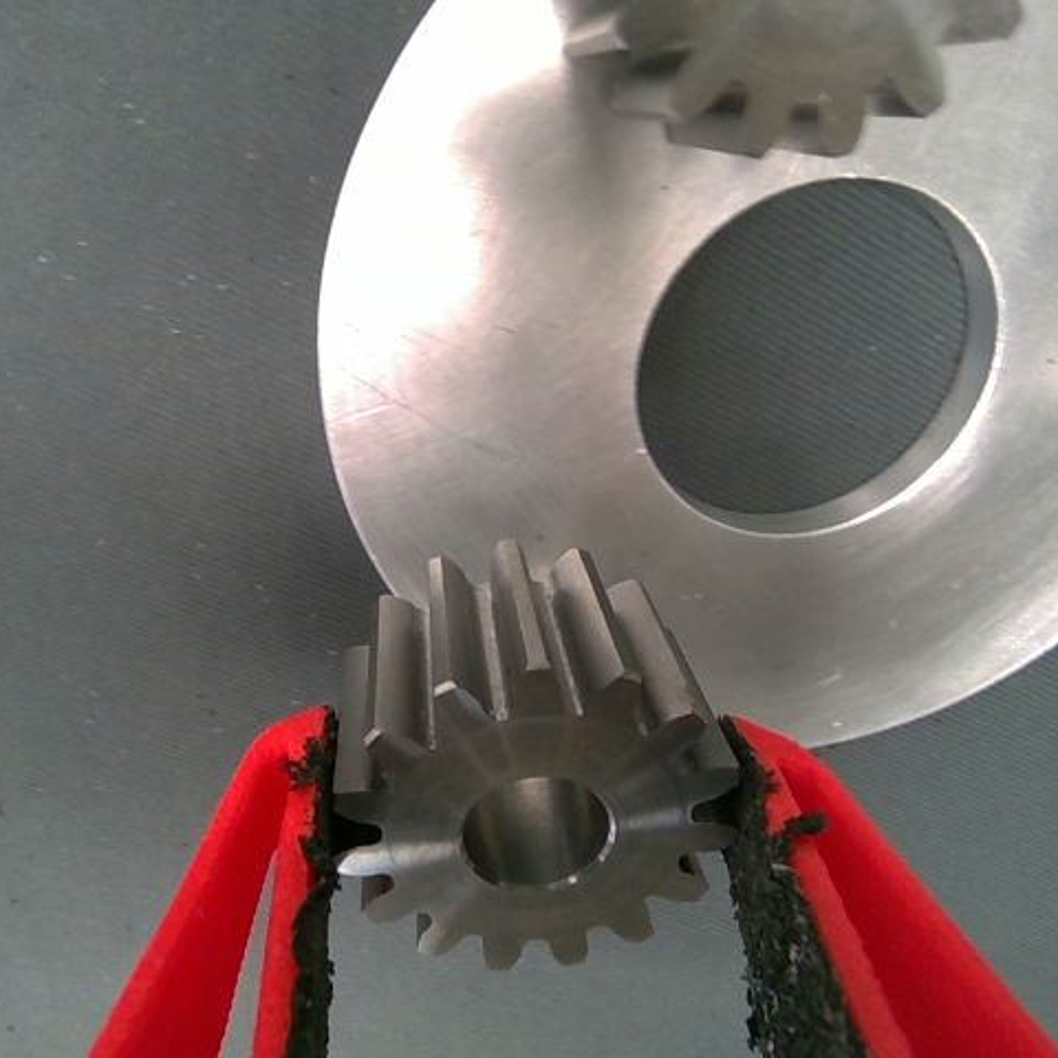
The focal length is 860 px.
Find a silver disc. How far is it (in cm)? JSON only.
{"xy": [514, 230], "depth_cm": 10.8}
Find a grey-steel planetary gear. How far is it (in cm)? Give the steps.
Pixel: (534, 754)
Endpoints: (338, 754), (730, 754)
Span in the image = 730 - 338 = 392 px
Actual span ≈ 3.8 cm
Depth = focal length * actual span / span in the image = 860 * 3.8 / 392 = 8.3 cm
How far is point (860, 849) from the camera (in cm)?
7.2
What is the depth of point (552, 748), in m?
0.081
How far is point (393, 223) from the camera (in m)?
0.108
